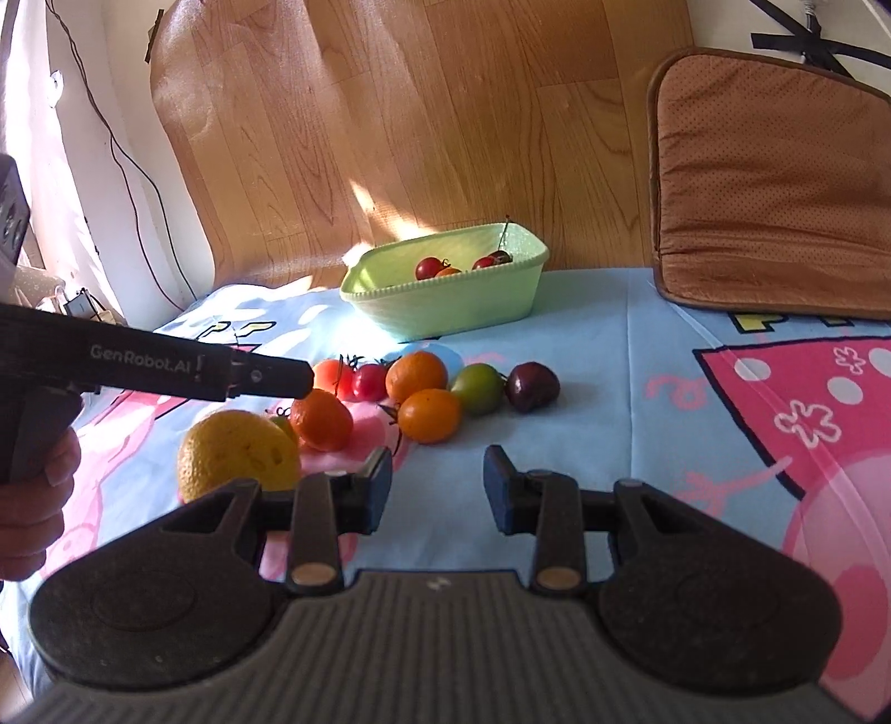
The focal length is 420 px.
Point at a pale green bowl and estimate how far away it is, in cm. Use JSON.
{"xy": [446, 312], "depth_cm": 32.4}
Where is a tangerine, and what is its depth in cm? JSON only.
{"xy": [320, 417], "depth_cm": 22.7}
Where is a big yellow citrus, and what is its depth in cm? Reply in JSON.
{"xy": [233, 451], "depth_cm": 17.5}
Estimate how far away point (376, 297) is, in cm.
30.9
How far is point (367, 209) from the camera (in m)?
0.514
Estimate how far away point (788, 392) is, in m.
0.177
